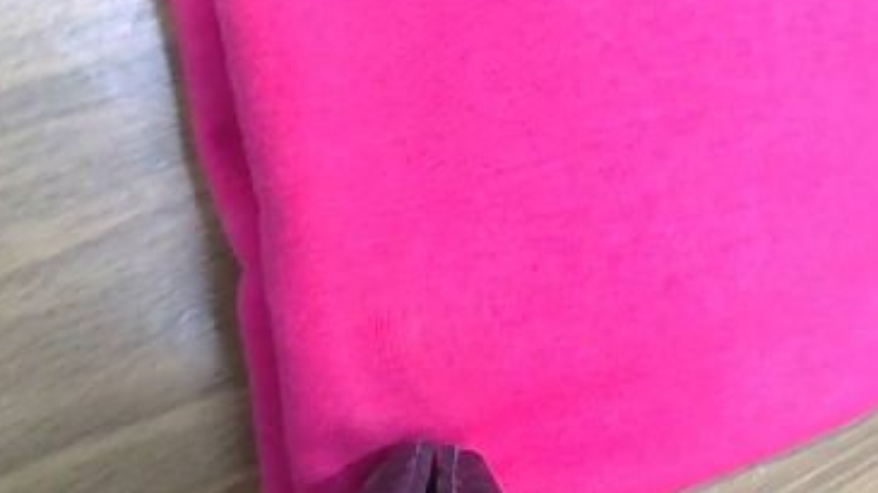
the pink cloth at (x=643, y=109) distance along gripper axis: 6.1 cm
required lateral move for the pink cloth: right
